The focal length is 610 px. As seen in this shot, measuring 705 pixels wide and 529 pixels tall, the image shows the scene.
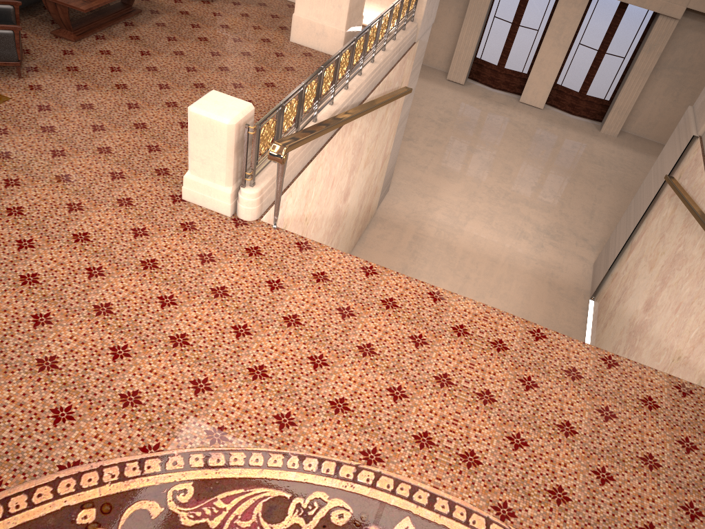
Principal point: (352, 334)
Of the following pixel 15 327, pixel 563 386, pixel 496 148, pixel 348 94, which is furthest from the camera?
pixel 496 148

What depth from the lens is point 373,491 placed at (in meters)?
3.47

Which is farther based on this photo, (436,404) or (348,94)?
(348,94)

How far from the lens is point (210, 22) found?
7.63m

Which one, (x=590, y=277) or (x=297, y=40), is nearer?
(x=297, y=40)

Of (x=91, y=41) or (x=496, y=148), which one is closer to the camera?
(x=91, y=41)

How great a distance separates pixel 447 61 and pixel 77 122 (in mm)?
12255

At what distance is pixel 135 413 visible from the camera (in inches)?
139

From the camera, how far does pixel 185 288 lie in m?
4.30

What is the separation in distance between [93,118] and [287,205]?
197 centimetres

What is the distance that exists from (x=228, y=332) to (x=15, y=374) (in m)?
1.28

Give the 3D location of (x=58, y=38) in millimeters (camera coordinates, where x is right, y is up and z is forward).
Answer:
(-3181, 3197, 6570)

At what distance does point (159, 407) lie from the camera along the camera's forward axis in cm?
358

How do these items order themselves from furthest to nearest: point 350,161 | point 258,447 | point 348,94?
point 350,161, point 348,94, point 258,447

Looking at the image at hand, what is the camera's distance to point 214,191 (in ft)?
15.9

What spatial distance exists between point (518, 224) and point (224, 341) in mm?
8497

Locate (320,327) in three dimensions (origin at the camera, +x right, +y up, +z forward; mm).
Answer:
(-226, 47, 4283)

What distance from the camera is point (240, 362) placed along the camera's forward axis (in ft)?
12.9

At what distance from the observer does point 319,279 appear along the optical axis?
15.2 ft

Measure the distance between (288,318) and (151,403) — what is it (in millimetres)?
1143

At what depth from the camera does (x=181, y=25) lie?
291 inches

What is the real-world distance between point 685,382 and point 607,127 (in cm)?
1202

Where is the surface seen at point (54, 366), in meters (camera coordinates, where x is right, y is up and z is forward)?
(-1.79, -0.20, 3.65)
